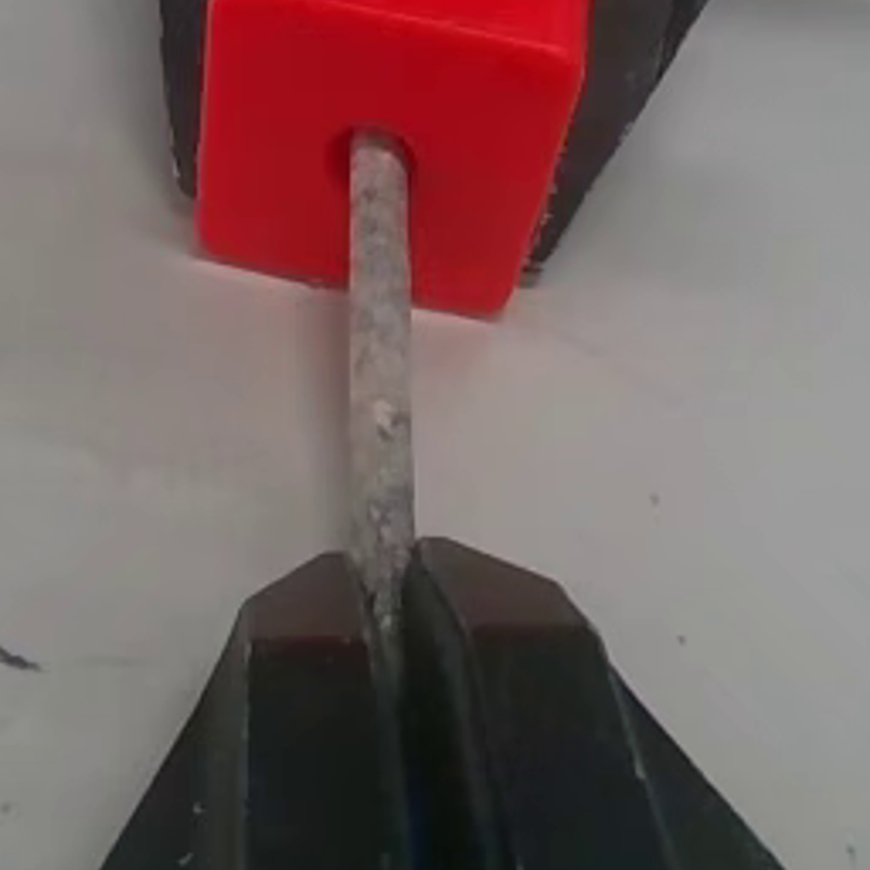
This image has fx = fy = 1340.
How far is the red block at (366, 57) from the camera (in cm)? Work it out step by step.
Actual span ~ 2.9 cm
Endpoints: (209, 25), (572, 100)
Span in pixels = sqrt((572 - 209)**2 + (100 - 25)**2) = 371 px
Depth = focal length * actual span / span in pixels = 1340 * 2.9 / 371 = 10.5 cm
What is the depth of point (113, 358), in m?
0.12
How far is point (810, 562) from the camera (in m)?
0.11
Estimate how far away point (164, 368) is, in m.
0.12
